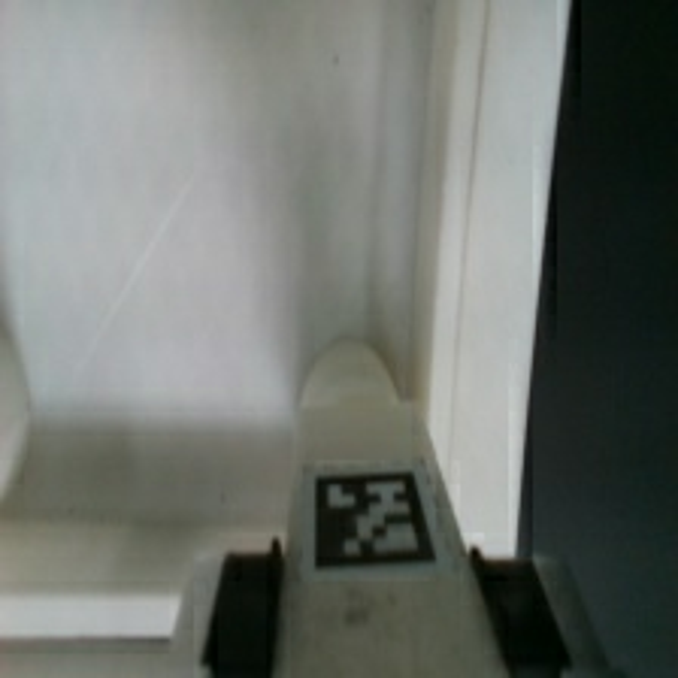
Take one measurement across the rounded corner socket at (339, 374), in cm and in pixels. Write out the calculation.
Physical size ≈ 2.6 cm
Opposite edges: (306, 376), (387, 372)
Apparent size = √((387 − 306)² + (376 − 372)²) = 81 px
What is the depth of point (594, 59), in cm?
14.8
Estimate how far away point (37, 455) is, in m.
0.15
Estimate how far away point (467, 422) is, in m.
0.14
